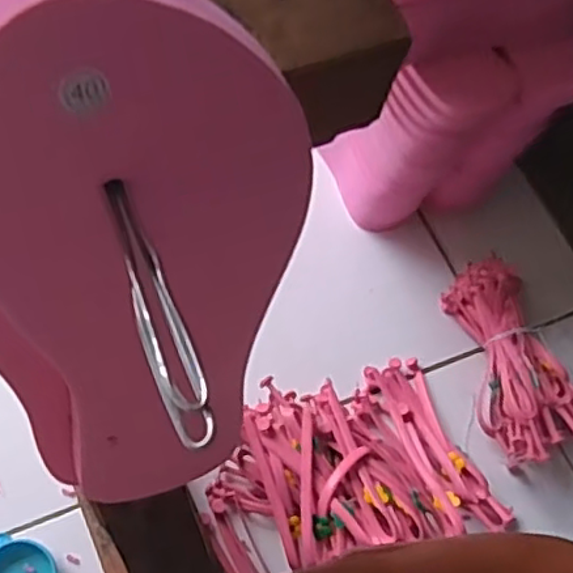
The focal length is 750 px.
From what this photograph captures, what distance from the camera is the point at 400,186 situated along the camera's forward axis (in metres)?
0.803

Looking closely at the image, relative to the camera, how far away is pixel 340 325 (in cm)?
82.3

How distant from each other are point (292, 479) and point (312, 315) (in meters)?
0.202

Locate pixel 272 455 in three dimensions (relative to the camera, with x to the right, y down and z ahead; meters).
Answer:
(-0.014, 0.160, 0.691)

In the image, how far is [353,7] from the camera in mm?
236

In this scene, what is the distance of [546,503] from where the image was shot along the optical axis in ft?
2.446

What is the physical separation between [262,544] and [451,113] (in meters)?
0.424

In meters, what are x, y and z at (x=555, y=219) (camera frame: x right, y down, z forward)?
(0.298, -0.071, 0.887)

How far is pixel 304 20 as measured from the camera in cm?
23.2

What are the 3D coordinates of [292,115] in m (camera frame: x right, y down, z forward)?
(0.001, -0.044, 0.207)

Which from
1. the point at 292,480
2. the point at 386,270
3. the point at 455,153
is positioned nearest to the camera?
the point at 292,480

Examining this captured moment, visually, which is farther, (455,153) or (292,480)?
(455,153)

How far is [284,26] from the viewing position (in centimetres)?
22.9

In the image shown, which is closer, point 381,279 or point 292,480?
point 292,480

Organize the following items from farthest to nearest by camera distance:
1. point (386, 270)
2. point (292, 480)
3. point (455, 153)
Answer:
point (386, 270)
point (455, 153)
point (292, 480)

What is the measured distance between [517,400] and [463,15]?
1.146 feet

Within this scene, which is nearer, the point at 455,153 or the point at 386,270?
the point at 455,153

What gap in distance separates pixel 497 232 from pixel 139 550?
0.560m

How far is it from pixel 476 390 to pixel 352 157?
280 mm

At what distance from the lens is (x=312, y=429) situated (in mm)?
691

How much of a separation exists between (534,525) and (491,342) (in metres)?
0.186

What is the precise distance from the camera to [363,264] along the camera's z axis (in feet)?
2.770

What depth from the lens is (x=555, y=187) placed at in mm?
869
